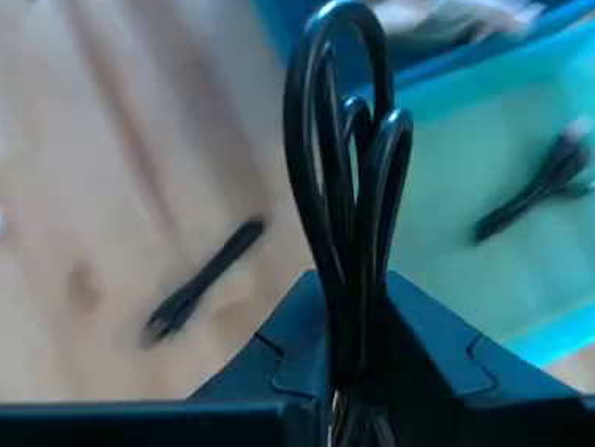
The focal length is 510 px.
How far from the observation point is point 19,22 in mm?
387

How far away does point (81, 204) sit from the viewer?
1.205 ft

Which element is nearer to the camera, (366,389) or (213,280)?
(366,389)

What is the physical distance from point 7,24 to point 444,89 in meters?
0.33

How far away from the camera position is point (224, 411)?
3.5 centimetres

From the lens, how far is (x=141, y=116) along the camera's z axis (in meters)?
0.38

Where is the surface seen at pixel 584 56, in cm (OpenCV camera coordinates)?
(22.1, -12.9, 38.1)

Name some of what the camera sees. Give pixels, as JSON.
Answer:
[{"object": "looped black cable", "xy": [344, 155]}]

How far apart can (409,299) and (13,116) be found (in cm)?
37.8

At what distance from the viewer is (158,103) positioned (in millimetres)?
380

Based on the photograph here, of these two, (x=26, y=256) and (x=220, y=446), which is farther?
(x=26, y=256)

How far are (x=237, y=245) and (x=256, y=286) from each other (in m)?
0.03

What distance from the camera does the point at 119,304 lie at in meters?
0.36

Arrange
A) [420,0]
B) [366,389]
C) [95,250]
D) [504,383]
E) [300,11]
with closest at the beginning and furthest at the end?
[504,383]
[366,389]
[420,0]
[95,250]
[300,11]

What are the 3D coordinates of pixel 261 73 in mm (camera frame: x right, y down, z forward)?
(-27, -115, 386)

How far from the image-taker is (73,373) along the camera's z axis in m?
0.35

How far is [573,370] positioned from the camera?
35.8 cm

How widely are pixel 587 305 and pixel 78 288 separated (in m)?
0.36
